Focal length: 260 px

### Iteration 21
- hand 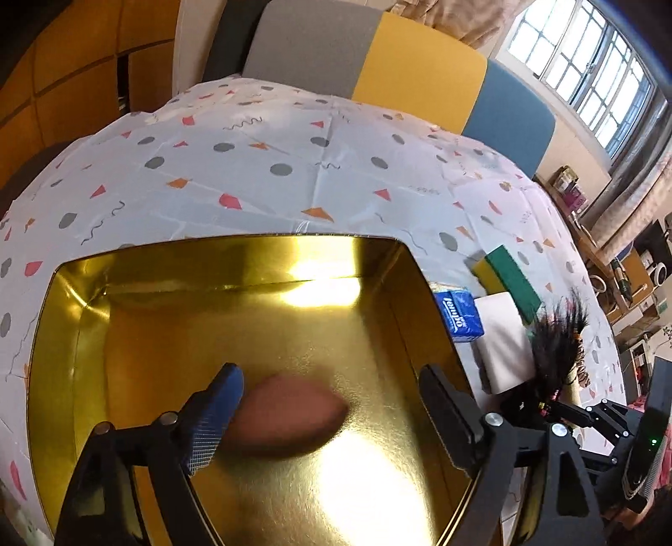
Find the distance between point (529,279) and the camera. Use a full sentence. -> In this image, the depth of point (529,279) is roughly 0.333 metres.
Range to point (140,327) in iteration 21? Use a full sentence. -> Looking through the camera, point (140,327) in iteration 21 is about 0.155 metres away.

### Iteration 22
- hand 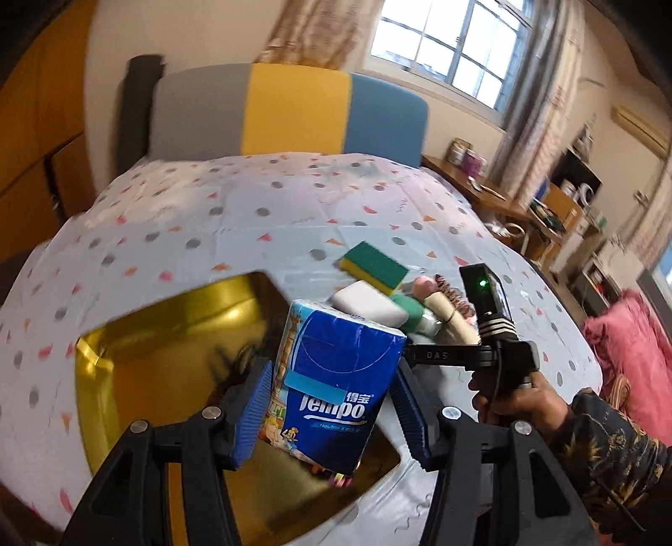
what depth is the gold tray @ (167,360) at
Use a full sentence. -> The z-distance from the camera to the gold tray @ (167,360) is 0.263 metres.
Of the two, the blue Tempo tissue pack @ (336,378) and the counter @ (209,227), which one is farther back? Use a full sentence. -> Comparing the counter @ (209,227) and the blue Tempo tissue pack @ (336,378), the more distant object is the counter.
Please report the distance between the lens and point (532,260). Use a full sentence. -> Point (532,260) has a depth from the camera of 1.681 metres.
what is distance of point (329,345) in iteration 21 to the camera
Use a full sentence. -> Point (329,345) in iteration 21 has a depth from the camera of 0.188 metres.

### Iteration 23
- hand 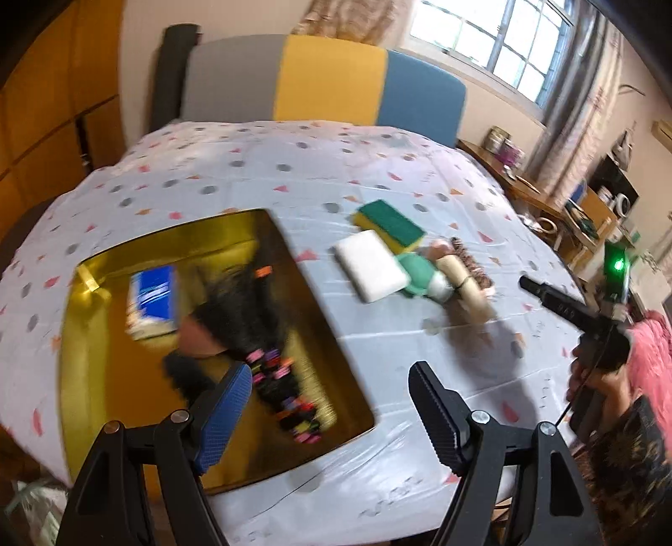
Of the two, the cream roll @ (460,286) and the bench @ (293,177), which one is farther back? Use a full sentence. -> Out of the cream roll @ (460,286) and the bench @ (293,177), the one further from the camera is the bench.
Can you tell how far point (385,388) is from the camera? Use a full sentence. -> Point (385,388) has a depth from the camera of 0.248 metres.
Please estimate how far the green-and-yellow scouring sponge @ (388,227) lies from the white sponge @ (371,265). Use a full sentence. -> Measured in 3D, the distance from the green-and-yellow scouring sponge @ (388,227) to the white sponge @ (371,265) is 0.092 metres.
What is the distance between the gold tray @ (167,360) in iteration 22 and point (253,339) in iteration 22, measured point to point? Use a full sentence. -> The Euclidean distance from the gold tray @ (167,360) in iteration 22 to point (253,339) in iteration 22 measures 0.116 metres.
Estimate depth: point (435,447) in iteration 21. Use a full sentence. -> The estimated depth of point (435,447) in iteration 21 from the camera is 0.161 metres.

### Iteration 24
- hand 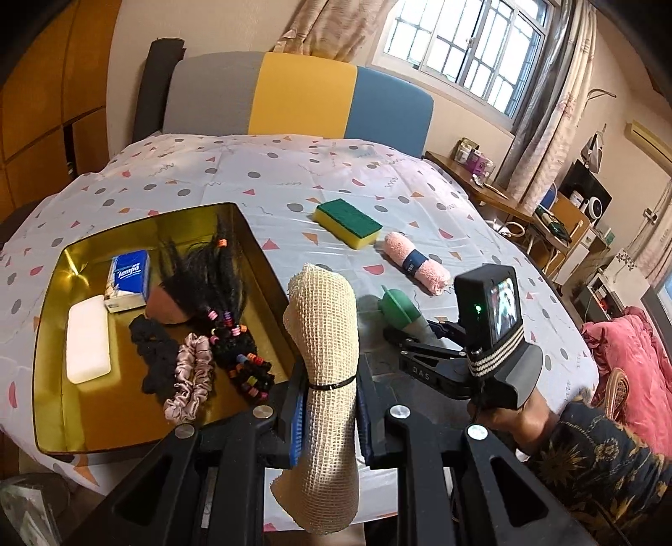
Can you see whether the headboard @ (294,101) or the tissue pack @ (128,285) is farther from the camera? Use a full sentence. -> Of the headboard @ (294,101) and the tissue pack @ (128,285), the camera is farther from the headboard.
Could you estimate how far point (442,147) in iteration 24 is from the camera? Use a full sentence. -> Along the camera's viewing axis, point (442,147) in iteration 24 is 1.264 metres out.
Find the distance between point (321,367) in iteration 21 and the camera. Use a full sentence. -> Point (321,367) in iteration 21 appears at a camera distance of 0.178 metres.
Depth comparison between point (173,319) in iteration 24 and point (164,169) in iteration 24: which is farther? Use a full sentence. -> Between point (164,169) in iteration 24 and point (173,319) in iteration 24, the one that lies farther from the camera is point (164,169) in iteration 24.
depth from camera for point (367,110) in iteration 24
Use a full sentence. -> The range from the camera to point (367,110) in iteration 24 is 0.846 metres.
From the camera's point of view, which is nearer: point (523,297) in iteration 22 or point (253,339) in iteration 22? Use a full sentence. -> Between point (523,297) in iteration 22 and point (253,339) in iteration 22, the one that comes first in depth is point (253,339) in iteration 22.
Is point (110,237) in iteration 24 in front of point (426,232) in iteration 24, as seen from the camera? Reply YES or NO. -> YES
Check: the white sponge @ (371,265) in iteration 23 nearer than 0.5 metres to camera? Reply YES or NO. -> YES
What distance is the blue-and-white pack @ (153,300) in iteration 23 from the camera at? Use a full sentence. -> The z-distance from the camera to the blue-and-white pack @ (153,300) in iteration 23 is 0.220 metres.
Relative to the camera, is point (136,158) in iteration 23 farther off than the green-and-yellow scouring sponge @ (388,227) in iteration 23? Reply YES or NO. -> YES
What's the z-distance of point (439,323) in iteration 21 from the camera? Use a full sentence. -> Point (439,323) in iteration 21 sits 0.159 metres from the camera.
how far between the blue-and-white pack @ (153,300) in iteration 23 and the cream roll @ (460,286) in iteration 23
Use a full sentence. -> As the crow flies, the blue-and-white pack @ (153,300) in iteration 23 to the cream roll @ (460,286) in iteration 23 is 0.365 metres.
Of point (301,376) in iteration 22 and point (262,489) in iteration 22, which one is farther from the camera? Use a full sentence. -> Depth comparison of point (262,489) in iteration 22 and point (301,376) in iteration 22: the farther is point (262,489) in iteration 22.
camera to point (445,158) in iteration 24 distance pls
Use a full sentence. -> Relative to the camera, point (445,158) in iteration 24 sits at a depth of 1.235 metres.
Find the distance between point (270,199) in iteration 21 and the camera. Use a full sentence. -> Relative to the camera, point (270,199) in iteration 21 sits at a depth of 0.254 metres.
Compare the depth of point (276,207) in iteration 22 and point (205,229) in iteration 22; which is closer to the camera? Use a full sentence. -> Of point (276,207) in iteration 22 and point (205,229) in iteration 22, nearest the camera position is point (205,229) in iteration 22.
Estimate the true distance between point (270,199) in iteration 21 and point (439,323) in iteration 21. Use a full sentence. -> The Euclidean distance from point (270,199) in iteration 21 to point (439,323) in iteration 21 measures 0.204 metres.
